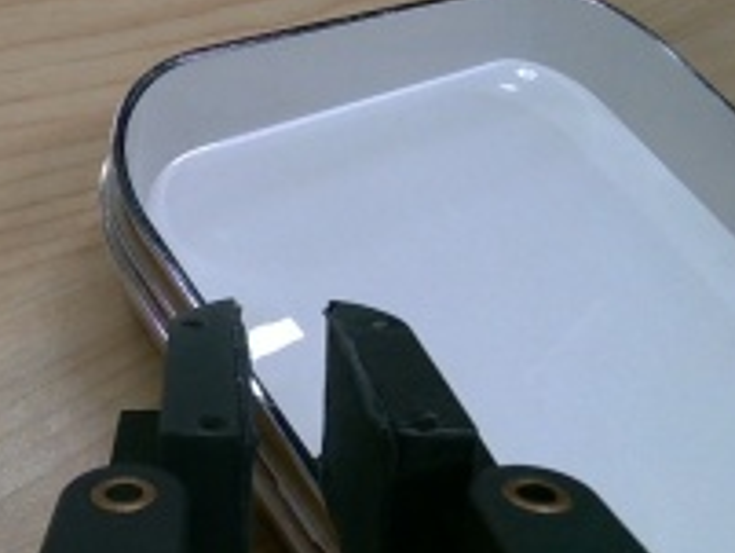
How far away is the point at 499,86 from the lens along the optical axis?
0.708 ft

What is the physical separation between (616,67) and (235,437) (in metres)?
0.178

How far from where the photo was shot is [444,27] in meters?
0.192

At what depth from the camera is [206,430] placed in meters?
0.068

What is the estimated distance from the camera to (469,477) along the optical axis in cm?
7.3

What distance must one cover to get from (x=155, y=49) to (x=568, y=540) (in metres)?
0.157

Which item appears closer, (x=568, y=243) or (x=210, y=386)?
(x=210, y=386)

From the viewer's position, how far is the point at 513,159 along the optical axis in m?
0.203

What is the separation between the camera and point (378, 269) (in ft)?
0.546

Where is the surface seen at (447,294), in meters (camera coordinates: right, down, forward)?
(0.016, 0.004, 0.171)

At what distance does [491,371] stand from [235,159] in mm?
67

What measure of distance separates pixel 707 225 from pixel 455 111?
0.068 meters

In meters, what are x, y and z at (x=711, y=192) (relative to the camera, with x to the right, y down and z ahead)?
(0.082, -0.020, 0.215)

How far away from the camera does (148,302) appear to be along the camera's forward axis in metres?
0.109

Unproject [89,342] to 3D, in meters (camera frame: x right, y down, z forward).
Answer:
(-0.049, 0.012, 0.135)

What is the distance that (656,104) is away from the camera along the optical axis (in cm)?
21.6

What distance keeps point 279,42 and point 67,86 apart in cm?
5.1

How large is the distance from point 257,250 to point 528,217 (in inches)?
2.78

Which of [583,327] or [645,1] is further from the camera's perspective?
[645,1]

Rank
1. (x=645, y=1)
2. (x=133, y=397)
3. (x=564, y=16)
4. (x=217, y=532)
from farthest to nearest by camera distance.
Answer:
1. (x=645, y=1)
2. (x=564, y=16)
3. (x=133, y=397)
4. (x=217, y=532)

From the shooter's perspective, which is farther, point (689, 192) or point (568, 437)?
point (689, 192)

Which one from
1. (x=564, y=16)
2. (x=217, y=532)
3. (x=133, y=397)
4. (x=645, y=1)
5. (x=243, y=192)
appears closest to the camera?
(x=217, y=532)

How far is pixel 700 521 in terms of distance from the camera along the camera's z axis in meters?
0.163
